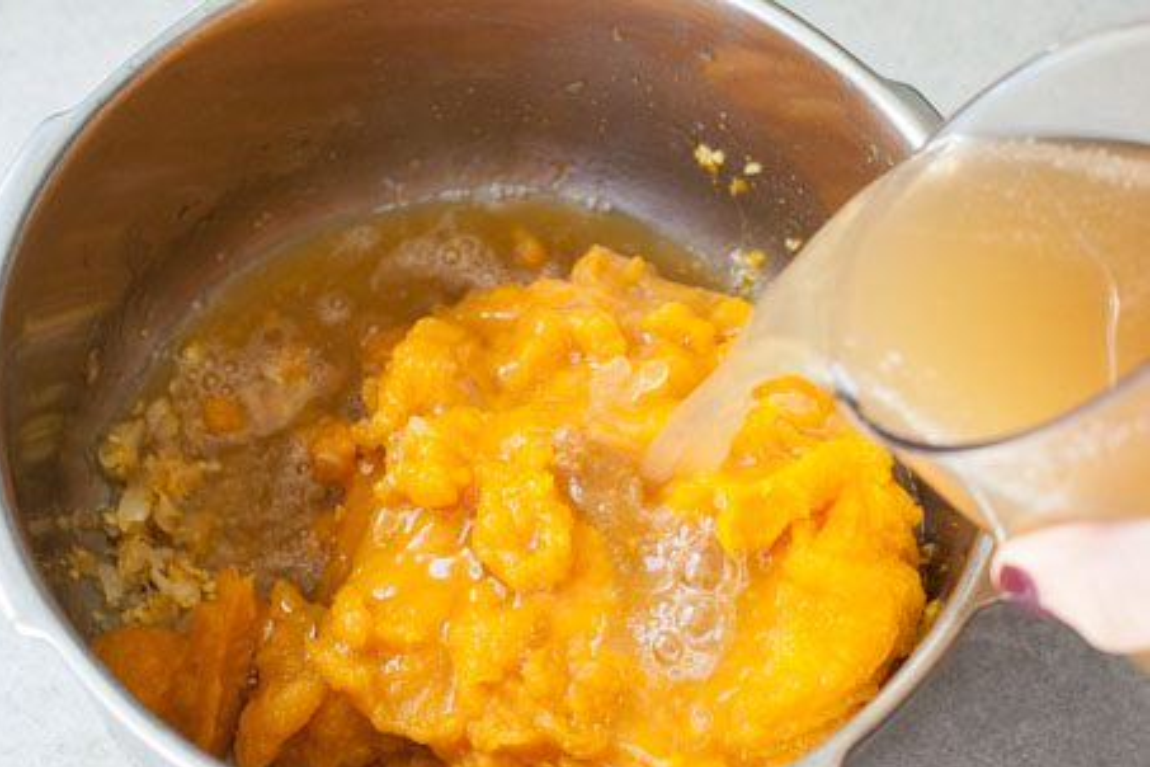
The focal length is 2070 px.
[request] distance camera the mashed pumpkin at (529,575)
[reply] ~0.486 meters.
